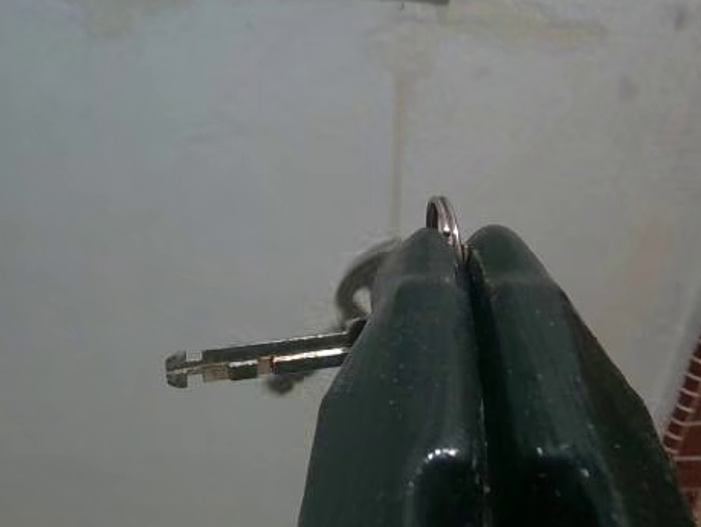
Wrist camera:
Query: Give me the depth of the spot at pixel column 596, row 147.
Result: Approximately 0.490 m
Query: How far away does the spot at pixel column 659, row 171 sit from the point where this was shot?
Result: Approximately 0.499 m
Query: From where this photo was taken, how far away is the spot at pixel column 358, row 159?
Result: Approximately 0.504 m
Query: distance camera the spot at pixel column 539, row 269
Result: Approximately 0.080 m
Query: The spot at pixel column 659, row 171 is how far from the spot at pixel column 500, row 170?
Result: Approximately 0.137 m
Query: What's the z-distance of the spot at pixel column 455, row 181 from the camera?
Result: Approximately 0.509 m
Query: the camera and the spot at pixel column 500, row 170 more than 0.7 m apart?
Result: No
